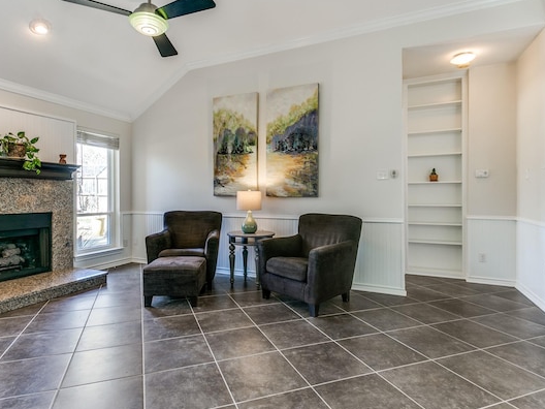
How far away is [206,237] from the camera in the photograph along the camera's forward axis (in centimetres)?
420

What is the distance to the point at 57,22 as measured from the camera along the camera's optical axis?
3.19m

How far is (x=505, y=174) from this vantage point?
13.3 feet

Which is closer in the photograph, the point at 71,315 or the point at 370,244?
the point at 71,315

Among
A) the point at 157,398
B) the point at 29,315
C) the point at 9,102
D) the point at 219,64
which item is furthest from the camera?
the point at 219,64

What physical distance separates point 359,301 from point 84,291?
10.3 ft

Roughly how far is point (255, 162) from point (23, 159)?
276cm

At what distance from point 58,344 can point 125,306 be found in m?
0.84

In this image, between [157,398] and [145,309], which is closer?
[157,398]

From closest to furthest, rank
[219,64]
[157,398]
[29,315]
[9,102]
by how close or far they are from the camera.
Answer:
[157,398], [29,315], [9,102], [219,64]

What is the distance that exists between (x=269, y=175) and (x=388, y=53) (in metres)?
1.98

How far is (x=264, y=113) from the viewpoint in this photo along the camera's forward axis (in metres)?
4.20

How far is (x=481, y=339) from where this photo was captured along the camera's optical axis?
2.56 metres

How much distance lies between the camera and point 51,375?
1.88m

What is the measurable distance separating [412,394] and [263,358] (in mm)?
911

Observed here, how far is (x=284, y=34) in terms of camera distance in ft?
12.8

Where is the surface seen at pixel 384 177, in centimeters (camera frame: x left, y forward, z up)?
(-128, 365, 32)

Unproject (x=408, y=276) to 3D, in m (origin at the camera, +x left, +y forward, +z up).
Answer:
(-1.88, 4.50, -1.00)

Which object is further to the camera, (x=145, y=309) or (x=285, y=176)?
(x=285, y=176)

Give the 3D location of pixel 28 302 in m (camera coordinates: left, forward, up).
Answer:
(2.50, 3.03, -1.00)

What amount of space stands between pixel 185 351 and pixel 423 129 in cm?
425

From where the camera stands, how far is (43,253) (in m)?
3.84

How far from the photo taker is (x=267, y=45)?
13.4ft
